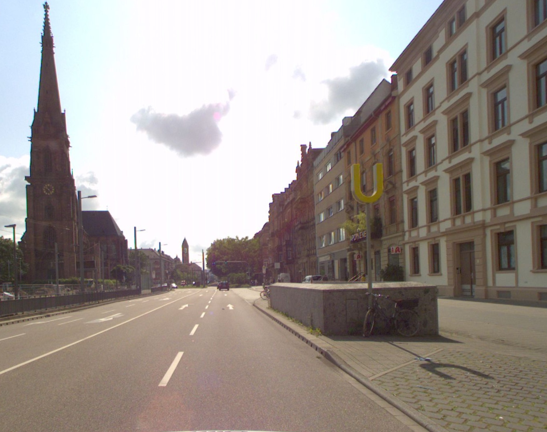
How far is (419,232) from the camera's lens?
2941 centimetres

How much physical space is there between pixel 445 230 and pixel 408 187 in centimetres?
642

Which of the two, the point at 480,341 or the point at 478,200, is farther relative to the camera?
the point at 478,200

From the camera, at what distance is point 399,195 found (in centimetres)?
3255

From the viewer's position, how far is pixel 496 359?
7.66m

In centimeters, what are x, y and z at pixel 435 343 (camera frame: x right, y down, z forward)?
(356, 287, 920)

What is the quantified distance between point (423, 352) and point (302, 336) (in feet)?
10.5

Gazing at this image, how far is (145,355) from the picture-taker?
7.71 metres

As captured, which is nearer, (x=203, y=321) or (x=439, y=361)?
(x=439, y=361)

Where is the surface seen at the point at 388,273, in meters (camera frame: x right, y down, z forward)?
(8.43, 4.38, 31.13)

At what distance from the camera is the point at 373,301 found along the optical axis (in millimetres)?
10212

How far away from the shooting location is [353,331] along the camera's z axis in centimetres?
1043

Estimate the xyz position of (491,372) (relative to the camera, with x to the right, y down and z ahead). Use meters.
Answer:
(3.42, 2.50, 6.62)

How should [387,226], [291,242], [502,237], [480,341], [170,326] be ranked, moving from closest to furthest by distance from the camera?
[480,341] → [170,326] → [502,237] → [387,226] → [291,242]

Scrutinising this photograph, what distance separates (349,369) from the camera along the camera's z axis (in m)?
6.52

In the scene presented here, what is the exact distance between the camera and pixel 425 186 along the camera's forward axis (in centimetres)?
2896

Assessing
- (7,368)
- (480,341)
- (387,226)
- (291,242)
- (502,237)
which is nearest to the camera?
(7,368)

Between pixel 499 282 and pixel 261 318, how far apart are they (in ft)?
41.8

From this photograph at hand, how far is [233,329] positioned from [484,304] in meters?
12.6

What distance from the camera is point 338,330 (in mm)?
10579

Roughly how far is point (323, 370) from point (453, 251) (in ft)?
67.8

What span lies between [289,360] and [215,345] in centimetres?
243

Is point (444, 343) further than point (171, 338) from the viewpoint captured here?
No
